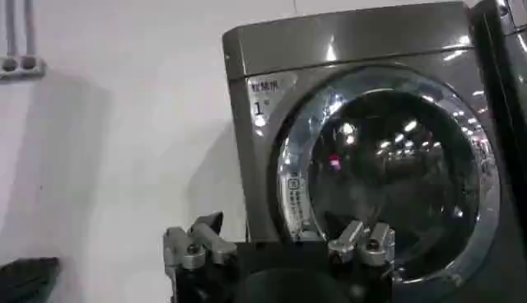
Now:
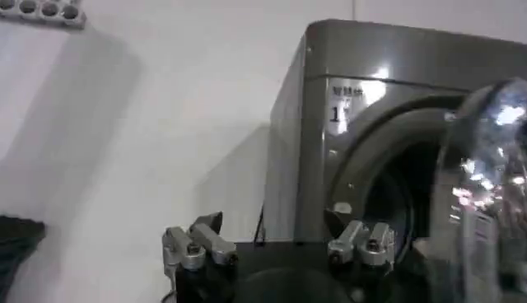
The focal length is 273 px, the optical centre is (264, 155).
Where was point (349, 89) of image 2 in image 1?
[265, 83]
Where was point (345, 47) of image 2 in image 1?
[255, 47]
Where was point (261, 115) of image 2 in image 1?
[222, 114]
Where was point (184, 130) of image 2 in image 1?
[160, 144]
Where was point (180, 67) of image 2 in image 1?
[142, 88]
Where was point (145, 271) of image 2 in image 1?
[155, 276]
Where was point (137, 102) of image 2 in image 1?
[111, 129]
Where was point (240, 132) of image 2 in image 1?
[210, 134]
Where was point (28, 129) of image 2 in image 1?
[20, 178]
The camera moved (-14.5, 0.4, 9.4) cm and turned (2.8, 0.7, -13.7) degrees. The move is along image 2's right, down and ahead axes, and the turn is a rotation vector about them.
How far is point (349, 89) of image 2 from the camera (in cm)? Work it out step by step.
Same point in image 1: (265, 83)
Lens distortion: small
Corrected for the turn = (265, 83) rotated by (-2.8, -0.7, 13.7) degrees = (277, 99)
Parallax in x = 277 - 349 = -72 px
Pixels from centre = 277 - 264 = 13 px
Depth = (focal length * move right - pixels from centre * move ahead) / parallax = (273 * (-14.5) - 13 * 9.4) / (-72) = (-3958.5 - 122.2) / (-72) = -4080.7 / (-72) = 56.7 cm
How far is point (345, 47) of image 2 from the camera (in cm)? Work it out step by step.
Same point in image 1: (255, 47)
Lens distortion: small
Corrected for the turn = (255, 47) rotated by (-2.8, -0.7, 13.7) degrees = (276, 63)
Parallax in x = 276 - 345 = -69 px
Pixels from centre = 276 - 264 = 12 px
Depth = (focal length * move right - pixels from centre * move ahead) / parallax = (273 * (-14.5) - 12 * 9.4) / (-69) = (-3958.5 - 112.8) / (-69) = -4071.3 / (-69) = 59.0 cm
